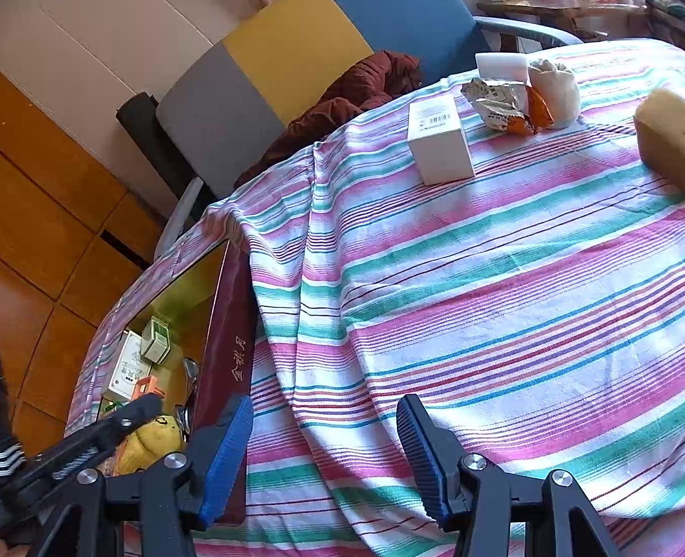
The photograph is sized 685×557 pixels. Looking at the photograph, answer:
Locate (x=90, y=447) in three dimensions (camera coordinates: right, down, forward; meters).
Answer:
(-0.128, 0.081, 0.103)

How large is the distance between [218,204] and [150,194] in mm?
1121

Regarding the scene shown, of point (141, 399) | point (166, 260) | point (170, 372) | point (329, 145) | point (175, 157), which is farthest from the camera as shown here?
point (175, 157)

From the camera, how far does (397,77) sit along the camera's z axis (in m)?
0.742

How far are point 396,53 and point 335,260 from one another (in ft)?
2.494

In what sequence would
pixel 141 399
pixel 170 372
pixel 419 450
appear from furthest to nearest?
pixel 170 372 > pixel 141 399 > pixel 419 450

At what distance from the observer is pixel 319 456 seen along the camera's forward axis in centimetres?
17.3

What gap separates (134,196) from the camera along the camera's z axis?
4.272 feet

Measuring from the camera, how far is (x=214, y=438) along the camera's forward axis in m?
0.083

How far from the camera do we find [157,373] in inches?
14.09

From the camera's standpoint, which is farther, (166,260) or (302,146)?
(302,146)

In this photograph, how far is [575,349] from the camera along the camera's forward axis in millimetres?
135

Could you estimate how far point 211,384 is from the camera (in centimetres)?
20.8

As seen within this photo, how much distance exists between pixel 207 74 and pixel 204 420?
1106 mm

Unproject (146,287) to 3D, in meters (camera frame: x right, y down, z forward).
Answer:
(-0.428, 0.010, 0.596)

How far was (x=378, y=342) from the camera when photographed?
205mm

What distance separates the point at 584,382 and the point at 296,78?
1028 mm

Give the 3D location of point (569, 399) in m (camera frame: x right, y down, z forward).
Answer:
(0.119, 0.057, 0.122)

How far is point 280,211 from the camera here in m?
0.403

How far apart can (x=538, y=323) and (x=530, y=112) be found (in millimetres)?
216

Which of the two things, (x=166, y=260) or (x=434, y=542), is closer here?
(x=434, y=542)

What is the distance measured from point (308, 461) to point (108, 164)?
1677 mm

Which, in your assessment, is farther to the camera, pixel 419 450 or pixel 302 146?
pixel 302 146
